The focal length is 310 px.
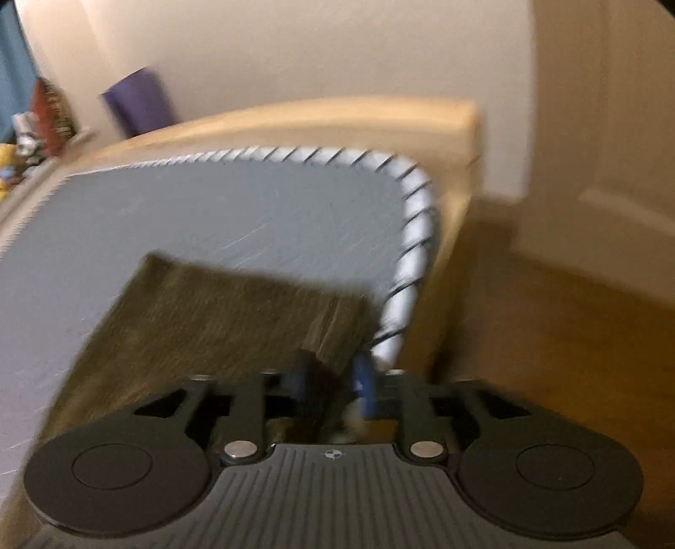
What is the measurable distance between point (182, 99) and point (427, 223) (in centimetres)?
112.0

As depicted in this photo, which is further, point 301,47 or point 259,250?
point 301,47

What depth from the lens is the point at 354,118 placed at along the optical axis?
0.310 metres

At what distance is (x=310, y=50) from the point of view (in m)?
0.610

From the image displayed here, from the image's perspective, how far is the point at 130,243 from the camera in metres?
0.354

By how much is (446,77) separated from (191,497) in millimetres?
727

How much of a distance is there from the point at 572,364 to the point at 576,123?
1.500ft

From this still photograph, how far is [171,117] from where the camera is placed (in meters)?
0.968

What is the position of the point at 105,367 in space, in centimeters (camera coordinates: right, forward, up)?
(-16.8, 17.7, -6.1)

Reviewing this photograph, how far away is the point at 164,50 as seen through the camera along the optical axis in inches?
29.42

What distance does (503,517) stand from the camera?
0.036 m

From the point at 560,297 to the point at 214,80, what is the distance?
3.738ft

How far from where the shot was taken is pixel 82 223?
505 mm

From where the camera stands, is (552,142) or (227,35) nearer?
(552,142)

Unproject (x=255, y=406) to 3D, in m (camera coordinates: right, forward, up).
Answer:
(-0.020, 0.072, -0.031)

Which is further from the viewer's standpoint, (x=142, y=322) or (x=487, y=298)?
(x=487, y=298)

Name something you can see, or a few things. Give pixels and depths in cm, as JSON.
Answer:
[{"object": "floor", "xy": [548, 317], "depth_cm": 55.5}]

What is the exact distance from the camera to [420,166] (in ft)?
0.958
